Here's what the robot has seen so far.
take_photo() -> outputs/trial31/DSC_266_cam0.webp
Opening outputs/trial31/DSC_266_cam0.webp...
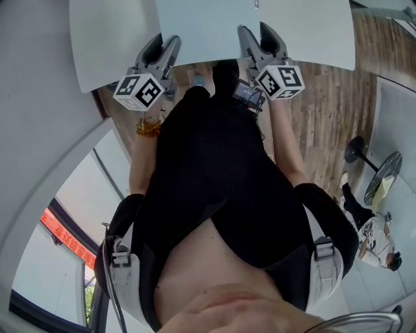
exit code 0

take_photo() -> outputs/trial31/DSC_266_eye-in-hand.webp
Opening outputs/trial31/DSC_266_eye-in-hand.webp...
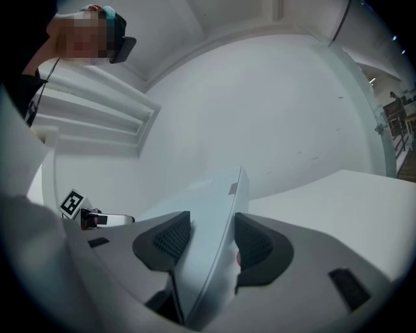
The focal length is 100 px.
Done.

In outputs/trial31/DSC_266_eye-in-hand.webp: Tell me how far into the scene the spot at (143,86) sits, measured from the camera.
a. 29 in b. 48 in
b. 48 in
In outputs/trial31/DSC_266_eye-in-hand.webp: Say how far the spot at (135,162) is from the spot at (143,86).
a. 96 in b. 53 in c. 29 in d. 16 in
b. 53 in
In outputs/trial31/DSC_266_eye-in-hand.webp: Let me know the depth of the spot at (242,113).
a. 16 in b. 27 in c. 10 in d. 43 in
b. 27 in
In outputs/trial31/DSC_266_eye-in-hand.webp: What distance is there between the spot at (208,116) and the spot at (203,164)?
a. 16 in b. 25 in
a. 16 in
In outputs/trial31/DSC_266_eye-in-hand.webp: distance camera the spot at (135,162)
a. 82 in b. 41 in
b. 41 in
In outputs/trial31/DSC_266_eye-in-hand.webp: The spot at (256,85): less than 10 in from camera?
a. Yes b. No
b. No
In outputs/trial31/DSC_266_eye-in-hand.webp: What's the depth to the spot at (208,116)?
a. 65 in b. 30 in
b. 30 in
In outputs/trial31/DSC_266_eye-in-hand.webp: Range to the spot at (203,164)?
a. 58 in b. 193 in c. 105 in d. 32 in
d. 32 in
